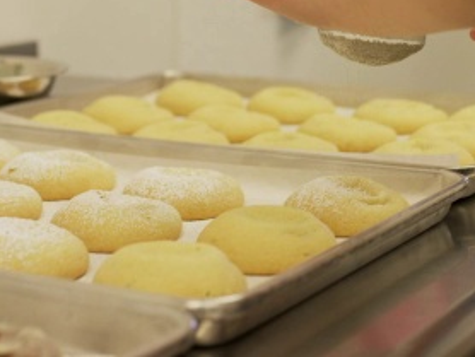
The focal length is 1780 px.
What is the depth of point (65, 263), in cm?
119.9
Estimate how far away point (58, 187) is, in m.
1.401
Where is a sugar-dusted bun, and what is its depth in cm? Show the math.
Position in the image: (173, 270)
Opposite edges: (101, 265), (245, 277)
Apparent span = √((245 - 101)² + (277 - 265)²) = 144 px
Physical span ≈ 9.2 cm
Distance from the camera = focal length × physical span / apparent span = 1780 × 9.2 / 144 = 113.7 cm
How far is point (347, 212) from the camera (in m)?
1.294
